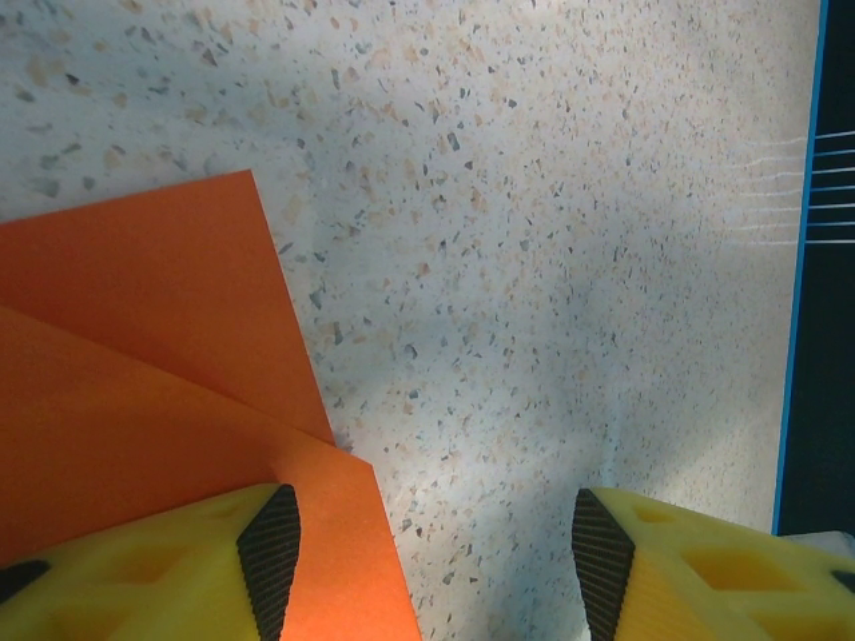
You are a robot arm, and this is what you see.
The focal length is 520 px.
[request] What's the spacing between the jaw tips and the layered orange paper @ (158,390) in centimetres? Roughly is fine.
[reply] 5 centimetres away.
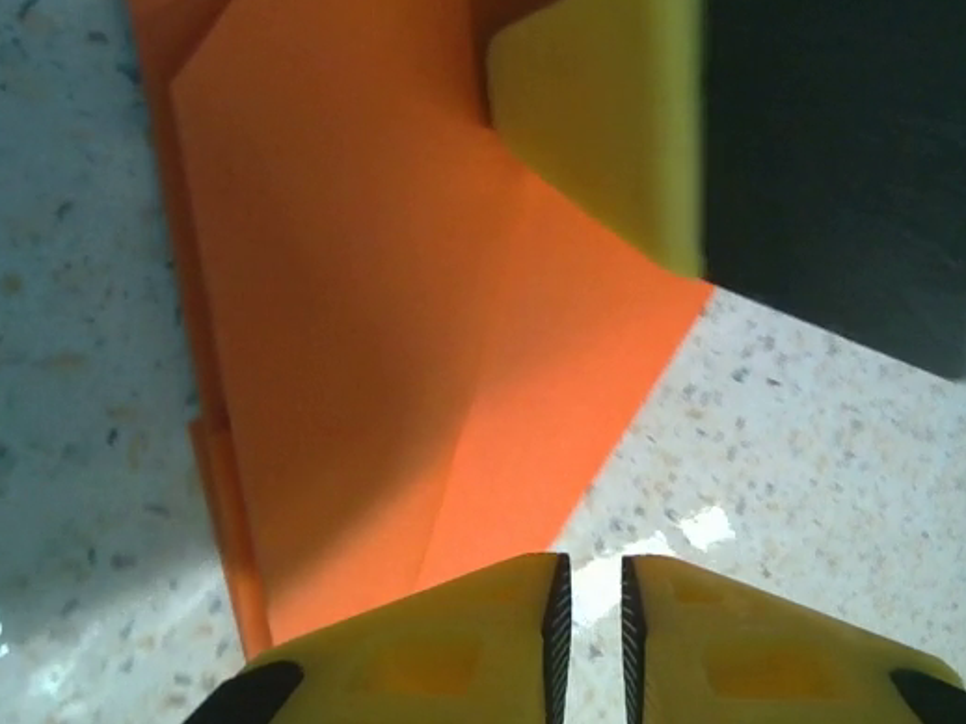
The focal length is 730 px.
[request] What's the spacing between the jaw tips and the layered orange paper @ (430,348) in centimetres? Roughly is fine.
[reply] 4 centimetres away.
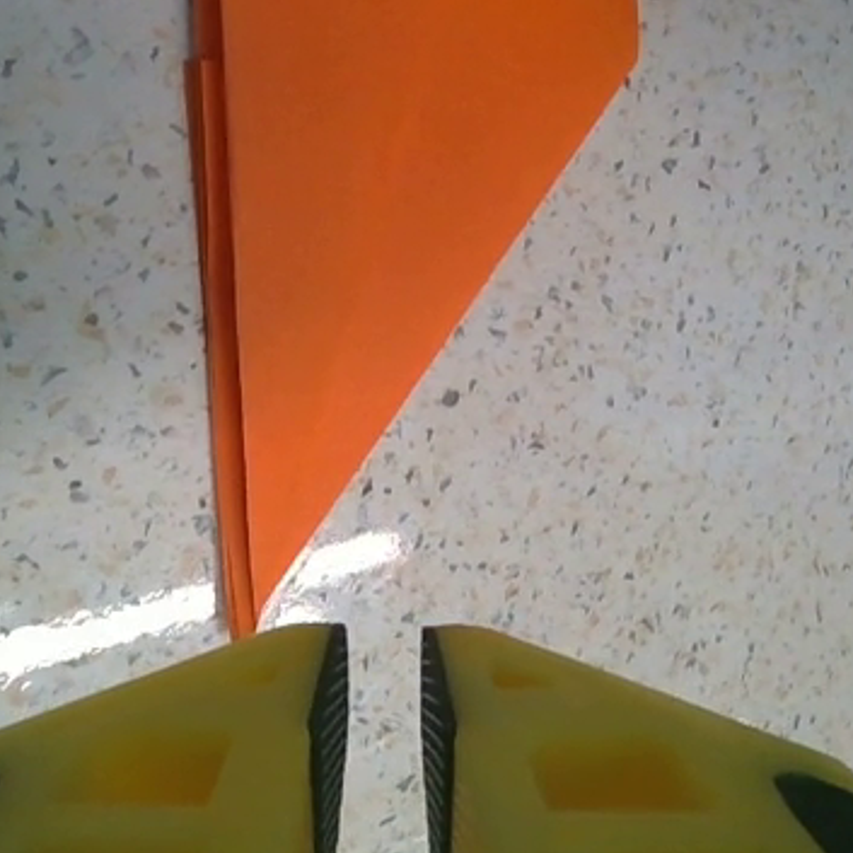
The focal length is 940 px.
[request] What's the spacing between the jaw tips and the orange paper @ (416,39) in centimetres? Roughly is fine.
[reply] 11 centimetres away.
